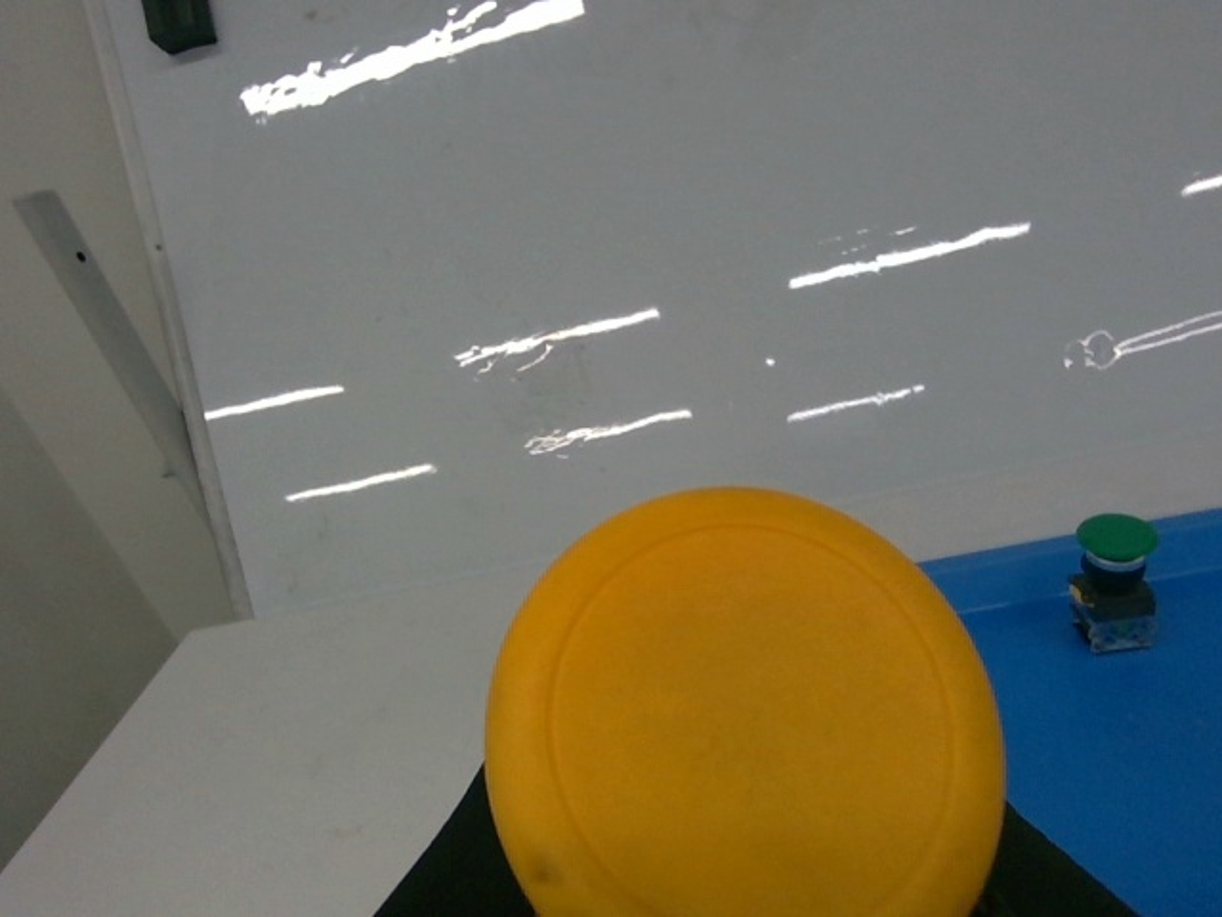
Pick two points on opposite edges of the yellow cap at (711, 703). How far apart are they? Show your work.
Actual span ≈ 4.4 cm
Opposite edges: (489, 703), (993, 703)
Span in pixels = 993 - 489 = 504 px
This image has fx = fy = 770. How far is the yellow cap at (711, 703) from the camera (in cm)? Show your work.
Distance = focal length × actual span / span in pixels = 770 × 4.4 / 504 = 6.7 cm
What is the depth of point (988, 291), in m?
0.640
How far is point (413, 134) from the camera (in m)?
0.686
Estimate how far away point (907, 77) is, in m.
0.631
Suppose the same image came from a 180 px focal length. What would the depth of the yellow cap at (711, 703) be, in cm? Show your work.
Distance = focal length × actual span / span in pixels = 180 × 4.4 / 504 = 1.6 cm
